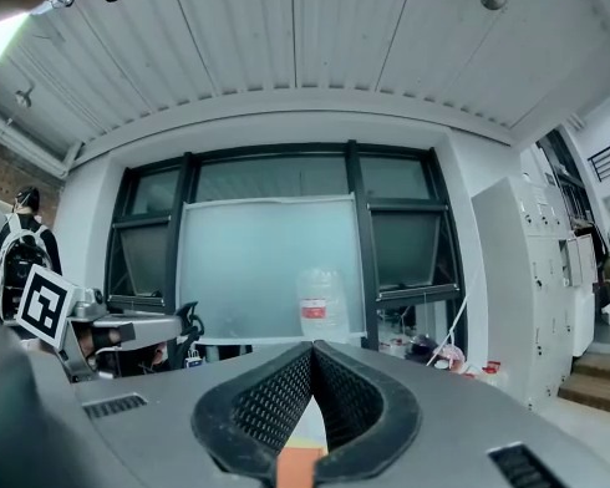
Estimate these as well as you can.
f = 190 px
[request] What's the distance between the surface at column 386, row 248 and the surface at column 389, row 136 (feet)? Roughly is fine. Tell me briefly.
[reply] ~4 feet
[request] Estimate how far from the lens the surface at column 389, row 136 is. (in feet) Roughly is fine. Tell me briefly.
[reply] The camera is 5 feet from the surface at column 389, row 136.
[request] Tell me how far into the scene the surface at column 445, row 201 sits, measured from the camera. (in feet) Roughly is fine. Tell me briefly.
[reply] Maybe 5 feet.
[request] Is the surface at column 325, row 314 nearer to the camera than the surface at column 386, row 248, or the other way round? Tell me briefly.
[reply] The surface at column 325, row 314, I think.
